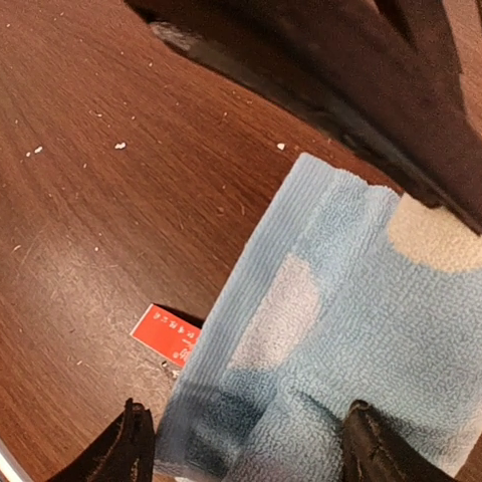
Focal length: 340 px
Query: What is the 3D position of the orange tag relative to the camera, given as x, y, z in centimetres with axes x right, y down, z forward?
Result: -3.2, 3.5, 12.6
